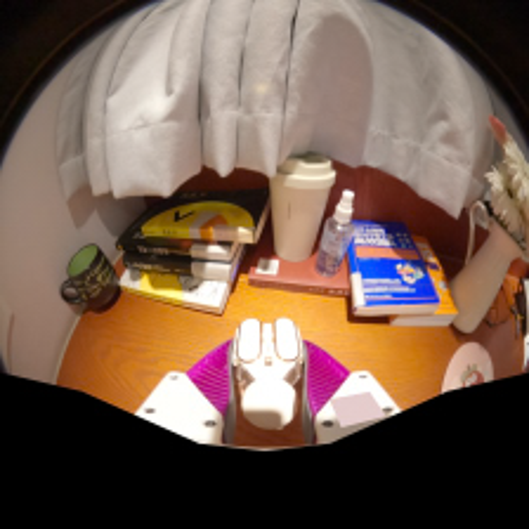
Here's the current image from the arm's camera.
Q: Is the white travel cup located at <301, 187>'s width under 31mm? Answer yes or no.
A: No.
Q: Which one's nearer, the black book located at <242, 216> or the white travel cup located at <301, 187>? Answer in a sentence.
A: For the black book located at <242, 216> versus the white travel cup located at <301, 187>, closer to the camera is the white travel cup.
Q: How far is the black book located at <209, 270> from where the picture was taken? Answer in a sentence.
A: From where the picture was taken, the black book located at <209, 270> is about 292mm away.
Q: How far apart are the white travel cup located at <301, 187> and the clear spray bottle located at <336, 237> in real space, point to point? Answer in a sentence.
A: From the white travel cup located at <301, 187> to the clear spray bottle located at <336, 237> it is 80mm.
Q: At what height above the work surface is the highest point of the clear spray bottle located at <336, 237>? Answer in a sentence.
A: Measured up from the work surface, the highest point of the clear spray bottle located at <336, 237> is at 151mm.
